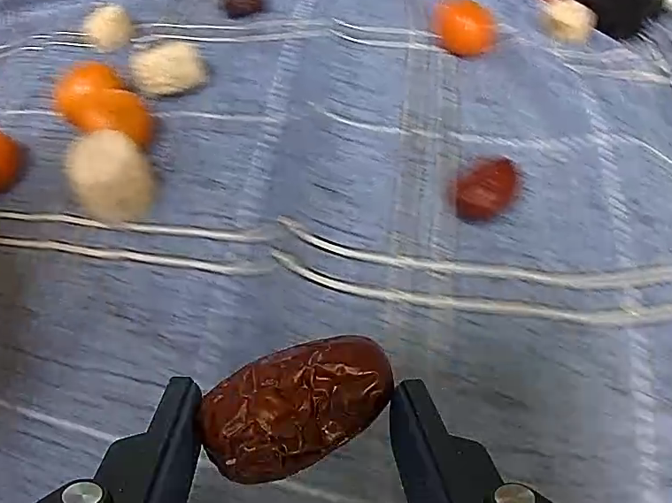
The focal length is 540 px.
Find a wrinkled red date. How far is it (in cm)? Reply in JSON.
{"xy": [296, 407], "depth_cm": 10.6}
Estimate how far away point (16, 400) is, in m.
0.18
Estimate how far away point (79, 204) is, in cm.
23.2
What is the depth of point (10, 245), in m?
0.22
